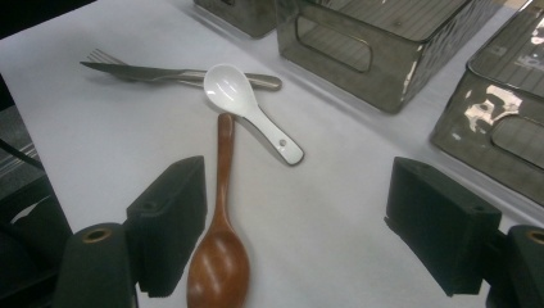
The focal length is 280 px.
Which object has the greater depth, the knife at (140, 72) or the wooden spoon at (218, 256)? knife
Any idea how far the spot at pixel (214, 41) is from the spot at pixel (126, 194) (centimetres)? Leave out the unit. 21.6
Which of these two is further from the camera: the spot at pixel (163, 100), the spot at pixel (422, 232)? spot at pixel (163, 100)
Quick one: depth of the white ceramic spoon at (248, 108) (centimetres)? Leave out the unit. 26.3
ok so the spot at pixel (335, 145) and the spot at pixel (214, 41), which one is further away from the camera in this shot spot at pixel (214, 41)
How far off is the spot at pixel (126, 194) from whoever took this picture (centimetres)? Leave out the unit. 23.8
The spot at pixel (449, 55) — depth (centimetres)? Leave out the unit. 26.9
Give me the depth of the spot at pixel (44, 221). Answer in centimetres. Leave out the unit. 28.8
